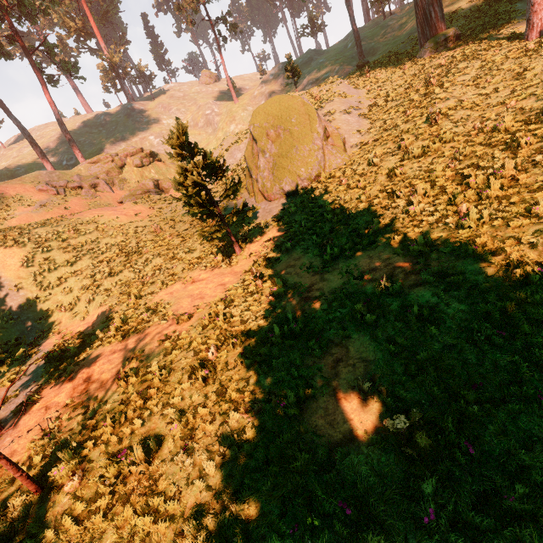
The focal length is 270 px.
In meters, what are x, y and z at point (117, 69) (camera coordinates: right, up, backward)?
(-32.06, 42.13, -56.53)

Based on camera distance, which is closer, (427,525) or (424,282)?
(427,525)

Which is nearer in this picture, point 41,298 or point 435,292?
point 435,292

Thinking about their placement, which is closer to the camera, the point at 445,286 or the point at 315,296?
the point at 445,286

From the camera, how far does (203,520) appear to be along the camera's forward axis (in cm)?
418

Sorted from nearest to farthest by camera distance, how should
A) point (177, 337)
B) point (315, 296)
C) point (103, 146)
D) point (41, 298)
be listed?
point (315, 296), point (177, 337), point (41, 298), point (103, 146)

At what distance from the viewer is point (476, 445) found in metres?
3.72

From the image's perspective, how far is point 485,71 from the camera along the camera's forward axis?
14.4m

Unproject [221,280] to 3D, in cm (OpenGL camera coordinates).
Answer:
(-219, -39, -1195)

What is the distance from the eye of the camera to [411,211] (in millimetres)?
8695

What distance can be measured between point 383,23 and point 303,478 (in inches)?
2012

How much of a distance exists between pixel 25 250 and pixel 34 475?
15428 mm

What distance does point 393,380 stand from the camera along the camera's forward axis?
16.2 feet

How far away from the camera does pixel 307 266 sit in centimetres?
979

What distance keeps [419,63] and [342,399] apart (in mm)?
26202

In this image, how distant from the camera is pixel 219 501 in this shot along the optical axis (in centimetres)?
434

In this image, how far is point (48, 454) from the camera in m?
6.04

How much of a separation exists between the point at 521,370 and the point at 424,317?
1.62 meters

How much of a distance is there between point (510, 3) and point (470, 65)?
37.5 feet

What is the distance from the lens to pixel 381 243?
858 cm

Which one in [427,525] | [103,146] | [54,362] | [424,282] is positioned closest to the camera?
[427,525]

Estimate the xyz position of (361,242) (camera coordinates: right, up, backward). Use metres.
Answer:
(2.99, 0.98, -9.06)

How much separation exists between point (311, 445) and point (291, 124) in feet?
49.0
